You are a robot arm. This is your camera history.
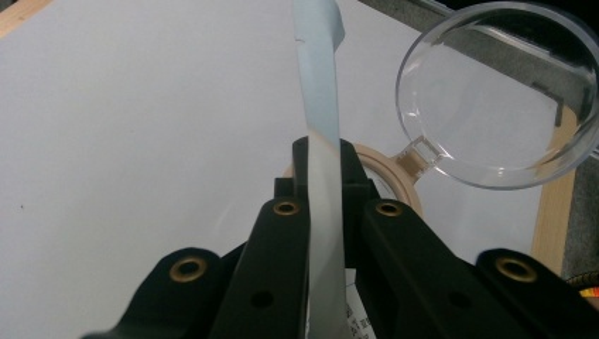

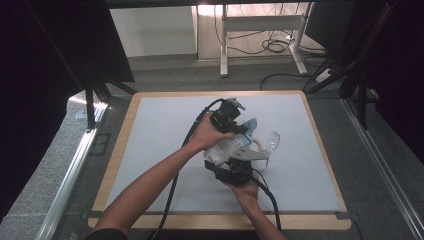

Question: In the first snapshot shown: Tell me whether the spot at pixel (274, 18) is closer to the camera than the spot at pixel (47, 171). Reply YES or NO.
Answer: NO

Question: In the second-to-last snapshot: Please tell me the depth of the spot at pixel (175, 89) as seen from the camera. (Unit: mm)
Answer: Approx. 279 millimeters

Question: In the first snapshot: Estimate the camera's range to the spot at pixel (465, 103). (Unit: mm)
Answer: Approx. 321 millimeters

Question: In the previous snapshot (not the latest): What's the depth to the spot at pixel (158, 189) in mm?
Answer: Approx. 243 millimeters

